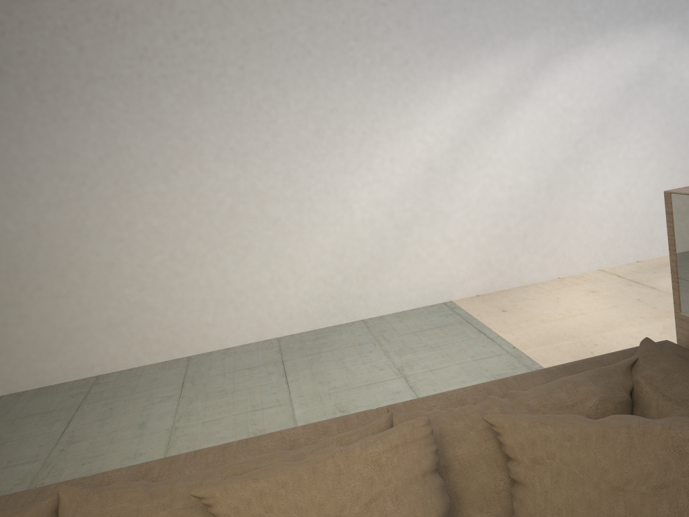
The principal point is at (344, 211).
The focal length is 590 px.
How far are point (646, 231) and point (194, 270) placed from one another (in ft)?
10.7

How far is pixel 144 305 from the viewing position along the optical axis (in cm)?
383

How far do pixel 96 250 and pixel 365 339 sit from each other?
178 cm

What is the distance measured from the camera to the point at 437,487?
1090 millimetres

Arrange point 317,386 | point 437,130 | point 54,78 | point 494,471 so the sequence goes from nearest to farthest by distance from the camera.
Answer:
point 494,471, point 317,386, point 54,78, point 437,130

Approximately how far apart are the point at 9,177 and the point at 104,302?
95cm

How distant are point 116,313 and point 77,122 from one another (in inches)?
48.0

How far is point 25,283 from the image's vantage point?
370 centimetres

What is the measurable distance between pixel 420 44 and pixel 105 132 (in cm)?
210

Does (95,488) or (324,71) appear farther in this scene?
(324,71)

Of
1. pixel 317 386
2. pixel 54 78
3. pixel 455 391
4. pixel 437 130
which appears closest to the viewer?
pixel 455 391

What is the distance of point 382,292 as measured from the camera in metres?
4.10

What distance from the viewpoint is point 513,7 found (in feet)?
13.3

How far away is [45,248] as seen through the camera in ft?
12.1

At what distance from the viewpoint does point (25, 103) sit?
3.59 meters

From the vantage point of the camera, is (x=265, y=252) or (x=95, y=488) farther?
(x=265, y=252)

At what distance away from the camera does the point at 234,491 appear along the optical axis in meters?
1.09

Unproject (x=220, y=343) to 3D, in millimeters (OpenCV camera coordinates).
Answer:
(-823, 874, 3942)

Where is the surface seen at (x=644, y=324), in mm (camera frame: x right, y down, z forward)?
(1632, 616, 3238)

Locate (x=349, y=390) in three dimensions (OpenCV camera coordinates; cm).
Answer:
(3, 90, 301)

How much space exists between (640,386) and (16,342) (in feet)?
12.0

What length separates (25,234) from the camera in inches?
144

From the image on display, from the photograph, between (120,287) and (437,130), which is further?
(437,130)
